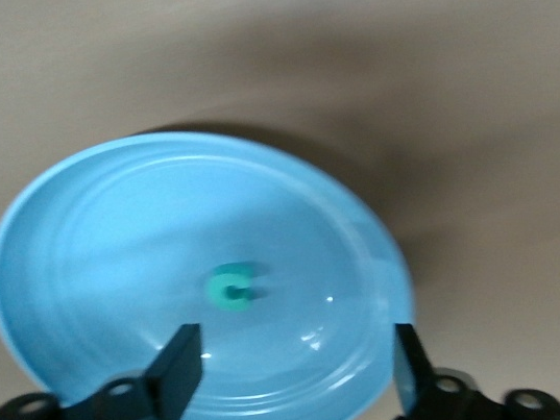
the blue plate near (102, 214) left/right from fingers (cm): left 9.1
the blue plate near (102, 214) approach depth from the fingertips (cm): 2.5
